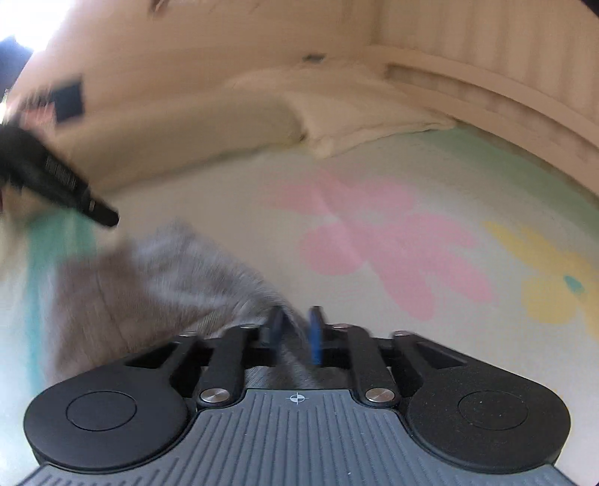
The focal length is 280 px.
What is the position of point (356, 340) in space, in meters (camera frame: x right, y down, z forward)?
(0.019, 0.029, 0.086)

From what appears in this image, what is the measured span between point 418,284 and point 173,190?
30.7cm

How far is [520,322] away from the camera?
0.680 feet

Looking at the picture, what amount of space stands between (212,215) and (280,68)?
548mm

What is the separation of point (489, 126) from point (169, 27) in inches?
38.26

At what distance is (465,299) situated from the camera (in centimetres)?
22.9

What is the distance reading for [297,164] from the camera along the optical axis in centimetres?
41.3

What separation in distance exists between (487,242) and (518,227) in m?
0.12

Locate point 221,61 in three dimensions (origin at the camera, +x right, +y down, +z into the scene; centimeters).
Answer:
(-19.0, -47.9, 57.2)

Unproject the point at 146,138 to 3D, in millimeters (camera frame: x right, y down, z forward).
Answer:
(-204, -152, 320)

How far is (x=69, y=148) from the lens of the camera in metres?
0.25

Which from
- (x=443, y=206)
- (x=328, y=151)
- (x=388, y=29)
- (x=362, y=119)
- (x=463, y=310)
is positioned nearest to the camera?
(x=463, y=310)

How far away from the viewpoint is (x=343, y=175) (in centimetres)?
40.0

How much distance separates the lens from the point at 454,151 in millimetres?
571

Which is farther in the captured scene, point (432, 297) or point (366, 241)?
point (366, 241)

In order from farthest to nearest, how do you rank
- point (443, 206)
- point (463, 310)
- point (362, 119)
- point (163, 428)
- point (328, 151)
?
point (362, 119) > point (328, 151) > point (443, 206) > point (463, 310) > point (163, 428)

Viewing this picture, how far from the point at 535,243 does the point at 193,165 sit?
0.54 meters

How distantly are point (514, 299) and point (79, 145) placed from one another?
54.8cm

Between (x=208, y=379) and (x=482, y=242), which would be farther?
(x=482, y=242)

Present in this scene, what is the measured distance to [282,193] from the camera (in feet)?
1.13

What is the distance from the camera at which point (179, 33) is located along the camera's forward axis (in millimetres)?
470

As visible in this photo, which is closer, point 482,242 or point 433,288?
point 433,288

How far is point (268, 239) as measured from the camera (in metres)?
0.27
